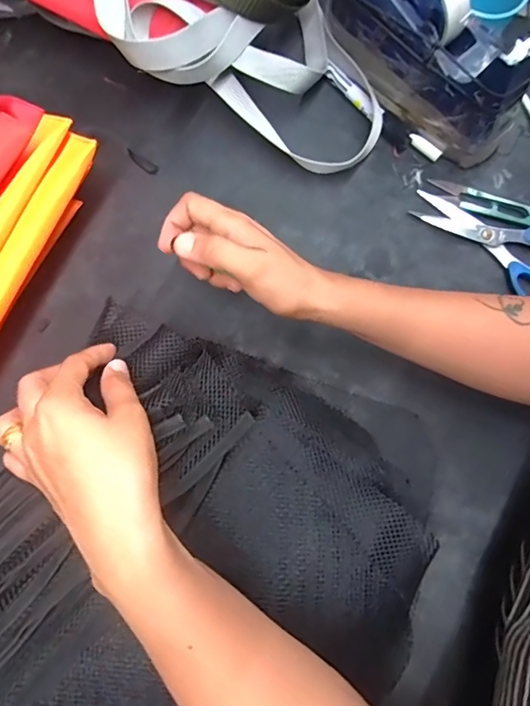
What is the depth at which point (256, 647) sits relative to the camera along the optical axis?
10.82 inches

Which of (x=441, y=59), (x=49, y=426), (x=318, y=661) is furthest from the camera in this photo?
(x=441, y=59)

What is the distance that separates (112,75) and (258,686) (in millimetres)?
507

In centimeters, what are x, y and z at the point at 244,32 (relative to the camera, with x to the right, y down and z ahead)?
(-1.8, -28.5, 38.0)

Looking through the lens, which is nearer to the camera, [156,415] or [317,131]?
[156,415]

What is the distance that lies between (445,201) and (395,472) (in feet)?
0.80

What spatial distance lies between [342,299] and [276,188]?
0.533 feet

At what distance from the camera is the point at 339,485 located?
360 millimetres

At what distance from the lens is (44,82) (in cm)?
46.0

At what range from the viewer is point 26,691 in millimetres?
347

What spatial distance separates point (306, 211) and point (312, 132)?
3.26 inches

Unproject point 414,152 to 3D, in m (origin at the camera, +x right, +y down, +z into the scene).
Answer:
(0.143, -0.193, 0.418)

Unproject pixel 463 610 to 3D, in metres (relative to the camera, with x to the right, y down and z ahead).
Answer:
(0.151, 0.188, 0.377)

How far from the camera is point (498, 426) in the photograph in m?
0.39

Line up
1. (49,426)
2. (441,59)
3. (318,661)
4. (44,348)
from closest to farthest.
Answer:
(49,426) < (318,661) < (441,59) < (44,348)

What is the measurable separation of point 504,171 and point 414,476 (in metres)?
0.29

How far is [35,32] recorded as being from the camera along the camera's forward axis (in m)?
0.46

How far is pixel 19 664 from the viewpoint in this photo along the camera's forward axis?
1.128 ft

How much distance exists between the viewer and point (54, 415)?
0.28 m

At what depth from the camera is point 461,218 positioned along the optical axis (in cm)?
40.7

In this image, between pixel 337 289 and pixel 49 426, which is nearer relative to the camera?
pixel 49 426

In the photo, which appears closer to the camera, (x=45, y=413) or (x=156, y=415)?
(x=45, y=413)

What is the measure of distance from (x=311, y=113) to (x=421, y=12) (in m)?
0.13
